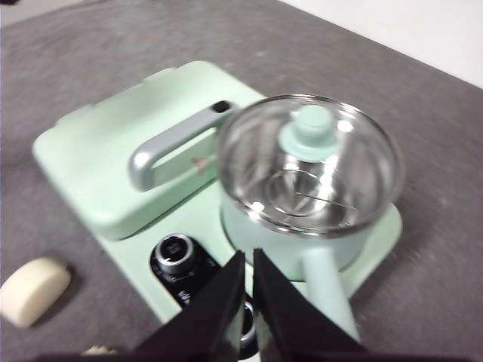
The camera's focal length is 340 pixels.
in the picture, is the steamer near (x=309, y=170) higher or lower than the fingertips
In the picture, the steamer near (x=309, y=170) appears higher than the fingertips.
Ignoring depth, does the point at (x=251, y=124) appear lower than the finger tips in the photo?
No.
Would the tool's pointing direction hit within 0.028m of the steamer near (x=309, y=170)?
No.
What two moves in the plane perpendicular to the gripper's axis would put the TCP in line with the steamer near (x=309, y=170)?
To line the gripper up with the steamer near (x=309, y=170) in its own frame, it should move 0.055m right and 0.030m down.
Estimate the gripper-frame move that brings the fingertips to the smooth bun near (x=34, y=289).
The end effector reaches the smooth bun near (x=34, y=289) with its fingertips after moving 0.202m left, 0.142m down and 0.160m forward.
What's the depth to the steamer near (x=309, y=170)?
The distance from the camera to the steamer near (x=309, y=170) is 0.305m.
